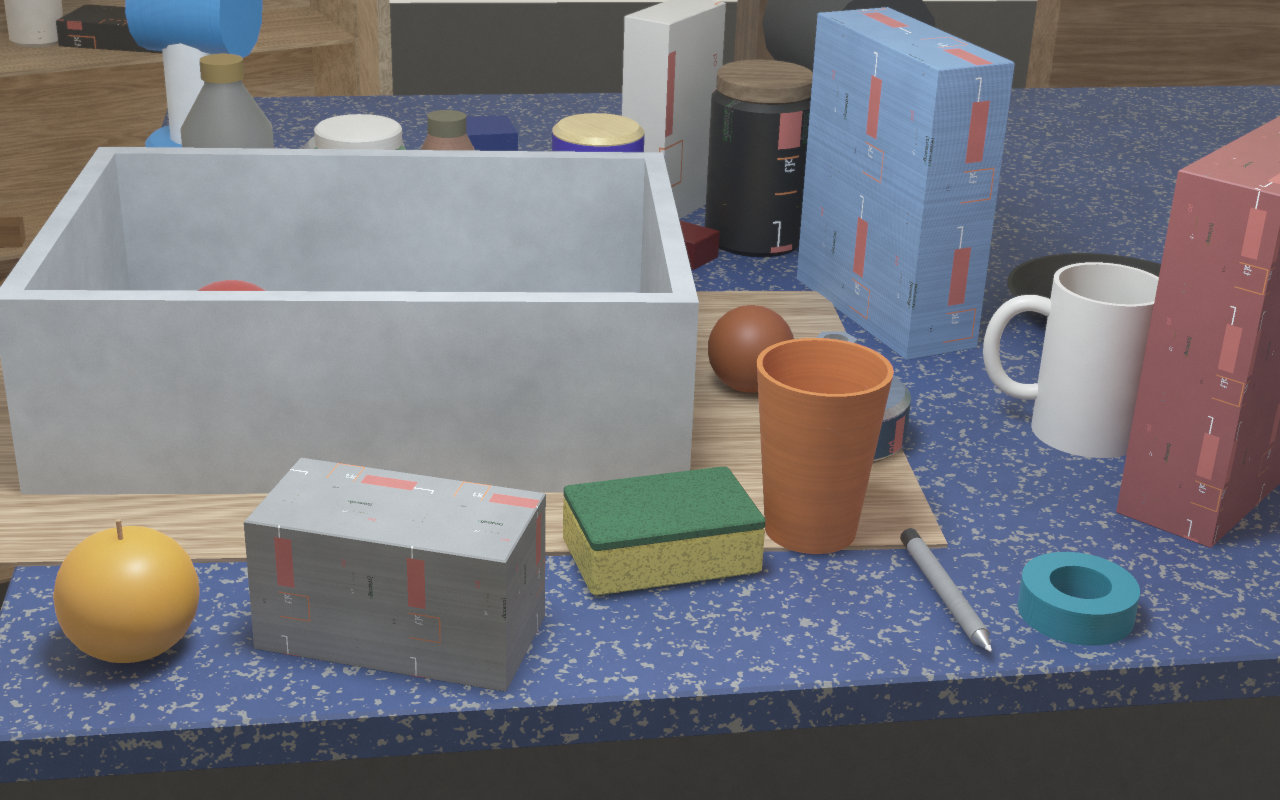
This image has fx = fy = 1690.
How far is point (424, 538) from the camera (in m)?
0.794
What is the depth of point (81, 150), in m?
2.334
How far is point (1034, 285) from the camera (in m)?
1.260
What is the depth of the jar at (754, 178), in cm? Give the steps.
True span ≈ 15.1 cm
Edges: (748, 256), (764, 60)
Span in pixels = √((764 − 748)² + (256 − 60)²) = 197 px
Distance = focal length × true span / span in pixels = 1690 × 15.1 / 197 = 129.5 cm
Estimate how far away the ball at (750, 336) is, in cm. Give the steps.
True span ≈ 5.5 cm
Edges: (721, 380), (769, 309)
Span in pixels = √((769 − 721)² + (380 − 309)²) = 86 px
Distance = focal length × true span / span in pixels = 1690 × 5.5 / 86 = 108.1 cm
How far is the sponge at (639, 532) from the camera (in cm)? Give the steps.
True span ≈ 10.7 cm
Edges: (565, 542), (764, 518)
Span in pixels = √((764 − 565)² + (542 − 518)²) = 200 px
Distance = focal length × true span / span in pixels = 1690 × 10.7 / 200 = 90.4 cm
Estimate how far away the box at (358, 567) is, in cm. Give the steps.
True span ≈ 14.8 cm
Edges: (246, 551), (544, 595)
Span in pixels = √((544 − 246)² + (595 − 551)²) = 301 px
Distance = focal length × true span / span in pixels = 1690 × 14.8 / 301 = 83.1 cm
